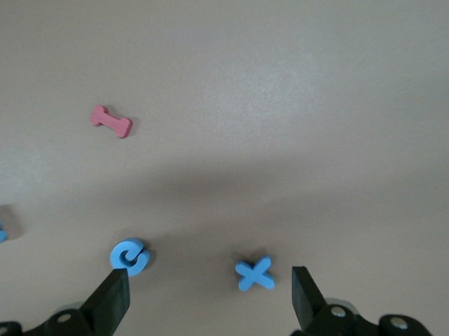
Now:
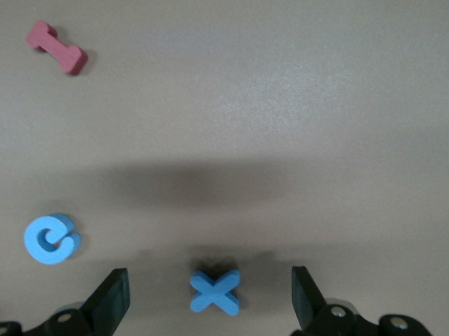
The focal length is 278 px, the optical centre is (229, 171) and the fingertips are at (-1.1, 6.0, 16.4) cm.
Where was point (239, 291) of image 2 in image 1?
[272, 270]
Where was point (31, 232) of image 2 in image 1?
[114, 255]
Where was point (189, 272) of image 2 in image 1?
[233, 262]
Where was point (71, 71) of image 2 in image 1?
[124, 136]
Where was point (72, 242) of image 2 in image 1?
[144, 257]
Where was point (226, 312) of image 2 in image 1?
[265, 287]
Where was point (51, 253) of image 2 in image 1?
[131, 267]
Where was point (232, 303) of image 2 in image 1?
[268, 280]
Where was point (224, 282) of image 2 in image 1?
[260, 265]
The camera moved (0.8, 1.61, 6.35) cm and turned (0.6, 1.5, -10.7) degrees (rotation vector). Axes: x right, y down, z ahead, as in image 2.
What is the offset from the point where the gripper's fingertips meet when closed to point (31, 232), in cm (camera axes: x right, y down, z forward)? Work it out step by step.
Match in image 1: (114, 255)
Lens distortion: small
Corrected for the turn = (114, 255) rotated by (-0.6, -1.5, 10.7) degrees = (91, 235)
Shift in x = 91 - 31 = 60 px
Pixels from centre = 91 - 229 = -138 px
Depth = (focal length · move right - pixels from centre · move ahead) / shift = (278 · 0.8 - (-138) · 6.35) / 60 = (222.4 - (-876.3)) / 60 = 1098.7 / 60 = 18.3 cm
Right of the camera ≈ -13.2 cm
Down from the camera ≈ 4.1 cm
Offset = (right, down, depth) - fingertips = (-13.2, 4.1, 18.3) - (-1.1, 6.0, 16.4) = (-12.1, -1.9, 1.9) cm
Between the fingers? no
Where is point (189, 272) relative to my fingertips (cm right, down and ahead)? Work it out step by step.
Match in image 1: (233, 262)
Lens distortion: small
Corrected for the turn = (233, 262) rotated by (-0.6, -1.5, 10.7) degrees = (208, 264)
Shift in x = 208 - 189 = 19 px
Pixels from centre = 208 - 229 = -21 px
Depth = (focal length · move right - pixels from centre · move ahead) / shift = (278 · 0.8 - (-21) · 6.35) / 19 = (222.4 - (-133.35)) / 19 = 355.75 / 19 = 18.7 cm
Right of the camera = (x - centre x) · depth / focal length = (189 - 229) · 18.7 / 278 = -2.7 cm
Down from the camera = (y - centre y) · depth / focal length = (272 - 171) · 18.7 / 278 = 6.8 cm
Offset = (right, down, depth) - fingertips = (-2.7, 6.8, 18.7) - (-1.1, 6.0, 16.4) = (-1.6, 0.8, 2.3) cm
Between the fingers? no
